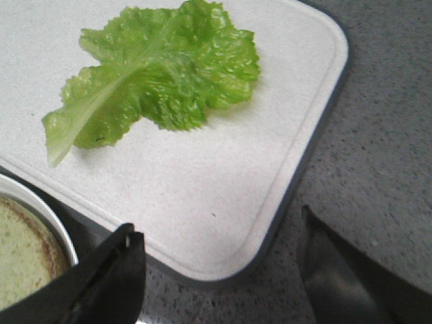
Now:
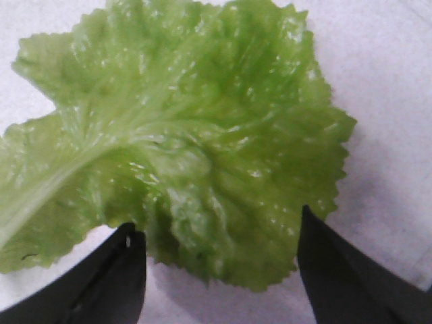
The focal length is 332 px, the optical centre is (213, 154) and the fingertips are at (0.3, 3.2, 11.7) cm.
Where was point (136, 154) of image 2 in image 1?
[152, 68]
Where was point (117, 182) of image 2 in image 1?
[143, 92]
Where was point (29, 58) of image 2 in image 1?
[86, 38]
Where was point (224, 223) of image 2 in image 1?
[203, 84]
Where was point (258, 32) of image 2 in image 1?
[201, 13]
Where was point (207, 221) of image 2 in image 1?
[194, 82]
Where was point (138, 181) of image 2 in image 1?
[154, 91]
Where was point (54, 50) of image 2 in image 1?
[96, 36]
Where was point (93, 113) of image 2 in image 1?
[124, 58]
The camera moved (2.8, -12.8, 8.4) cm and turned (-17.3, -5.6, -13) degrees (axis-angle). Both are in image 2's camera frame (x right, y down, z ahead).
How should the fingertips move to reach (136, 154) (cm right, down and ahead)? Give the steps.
Same point in image 1: (152, 68)
Lens distortion: small
Without the rotation = (152, 68) rotated by (17.3, 5.6, 13) degrees = (215, -59)
Disparity in y = -59 - 154 = -213 px
Pixels from centre = -59 - 154 = -213 px
Depth = (focal length * move down - pixels from centre * move ahead) / disparity = (332 * (-12.8) - (-213) * 8.4) / (-213) = (-4249.6 - (-1789.2)) / (-213) = -2460.4 / (-213) = 11.6 cm
Right of the camera = (x - centre x) * depth / focal length = (136 - 213) * 11.6 / 332 = -2.7 cm
Down from the camera = (y - centre y) * depth / focal length = (154 - 154) * 11.6 / 332 = 0.0 cm
Offset = (right, down, depth) - fingertips = (-2.7, 0.0, 11.6) - (0.3, 3.2, 11.7) = (-3.0, -3.2, -0.1) cm
Between the fingers? no
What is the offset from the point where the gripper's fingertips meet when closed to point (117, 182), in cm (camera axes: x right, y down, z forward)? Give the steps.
Same point in image 1: (143, 92)
Lens distortion: small
Without the rotation = (143, 92) rotated by (17.3, 5.6, 13) degrees = (200, -32)
Disparity in y = -32 - 182 = -214 px
Pixels from centre = -32 - 154 = -186 px
Depth = (focal length * move down - pixels from centre * move ahead) / disparity = (332 * (-12.8) - (-186) * 8.4) / (-214) = (-4249.6 - (-1562.4)) / (-214) = -2687.2 / (-214) = 12.6 cm
Right of the camera = (x - centre x) * depth / focal length = (117 - 213) * 12.6 / 332 = -3.6 cm
Down from the camera = (y - centre y) * depth / focal length = (182 - 154) * 12.6 / 332 = 1.1 cm
Offset = (right, down, depth) - fingertips = (-3.6, 1.1, 12.6) - (0.3, 3.2, 11.7) = (-3.9, -2.1, 0.9) cm
Between the fingers? no
